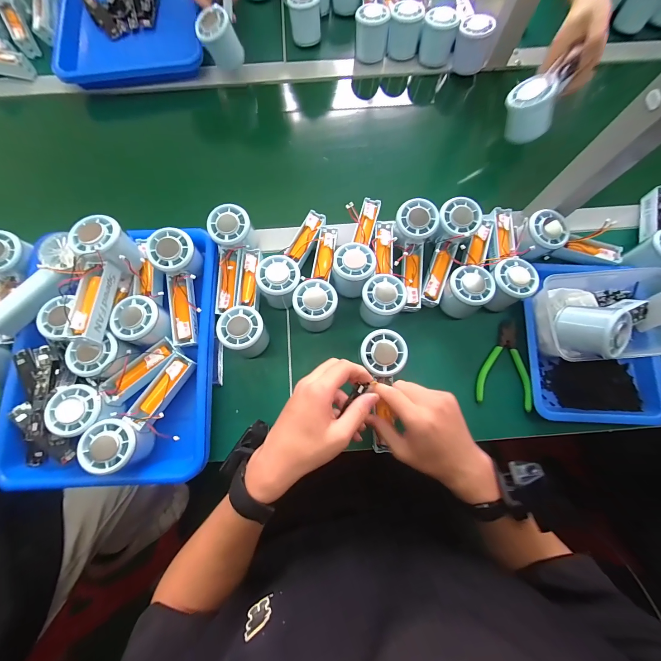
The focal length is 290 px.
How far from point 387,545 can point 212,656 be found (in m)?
0.19

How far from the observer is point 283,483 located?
0.896ft

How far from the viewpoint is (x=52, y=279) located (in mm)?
384

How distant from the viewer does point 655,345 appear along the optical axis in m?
0.39

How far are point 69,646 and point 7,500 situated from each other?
2.764ft

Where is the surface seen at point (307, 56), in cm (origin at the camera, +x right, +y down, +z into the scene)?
(-4.5, -53.7, 56.8)

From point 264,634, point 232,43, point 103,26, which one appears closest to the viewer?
point 264,634

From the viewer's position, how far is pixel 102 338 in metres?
0.34

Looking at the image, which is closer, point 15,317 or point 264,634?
point 264,634

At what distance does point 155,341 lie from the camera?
14.75 inches

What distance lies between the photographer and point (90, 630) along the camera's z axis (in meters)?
0.91

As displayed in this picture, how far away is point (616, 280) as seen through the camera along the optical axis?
40.5 cm

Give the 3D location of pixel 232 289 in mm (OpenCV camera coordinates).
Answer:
(-138, -58, 406)

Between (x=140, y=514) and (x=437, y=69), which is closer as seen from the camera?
(x=437, y=69)

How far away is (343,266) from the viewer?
38.5 centimetres

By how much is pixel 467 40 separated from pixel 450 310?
0.48 m

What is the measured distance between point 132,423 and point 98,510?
306 mm

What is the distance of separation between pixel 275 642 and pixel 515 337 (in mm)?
423

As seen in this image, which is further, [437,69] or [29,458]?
[437,69]

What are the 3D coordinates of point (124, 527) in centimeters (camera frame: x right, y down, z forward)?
(-46.1, 44.2, 64.9)

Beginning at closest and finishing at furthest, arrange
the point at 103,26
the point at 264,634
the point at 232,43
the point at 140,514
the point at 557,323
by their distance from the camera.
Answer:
the point at 264,634
the point at 557,323
the point at 232,43
the point at 103,26
the point at 140,514

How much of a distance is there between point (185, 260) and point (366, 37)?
1.687 feet

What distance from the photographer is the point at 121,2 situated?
0.55 meters
